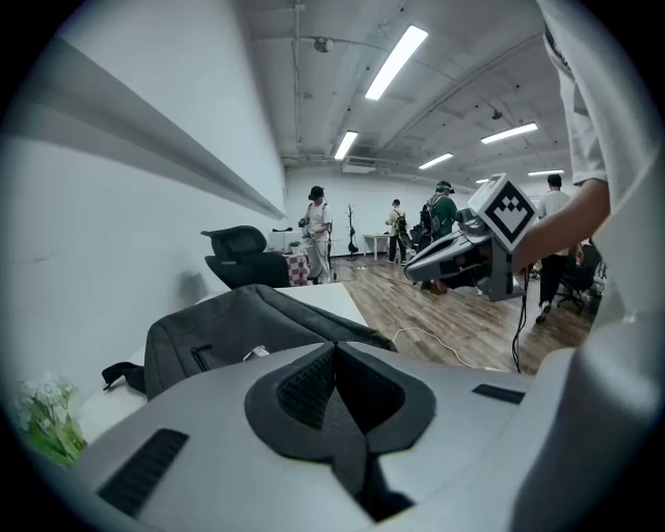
> distance the spot at pixel (382,163) and the spot at pixel (276,161)
[millimetres] Roughly is fine.
It's about 3226 millimeters.
> I'd like to know the distance between the spot at pixel (334,131) and the spot at pixel (214,202). [millimetres] Roughly is fine.
Roughly 3384 millimeters in a straight line.
> What's the depth of the spot at pixel (224,195) in this frame in millimetres? Roughly is fine.
Somewhere near 1089 millimeters.
> nearer the camera? the spot at pixel (243,263) or the spot at pixel (214,202)
Pretty sure it's the spot at pixel (243,263).
> Which is closer: the spot at pixel (382,163), the spot at pixel (334,131)?
Pretty sure it's the spot at pixel (334,131).
> Please tell me the depth of the spot at pixel (218,322) as seen from the camera. [millimetres] Roughly is fine.
Close to 274 millimeters.
> Estimate the true distance between the spot at pixel (224,195) and the spot at pixel (218,322). [millimetres] Roughly is fine.
Around 1265 millimeters.
> What's the depth of the spot at pixel (276,161) in this frame in millimetres? Roughly is fine.
Maybe 2886 millimeters.
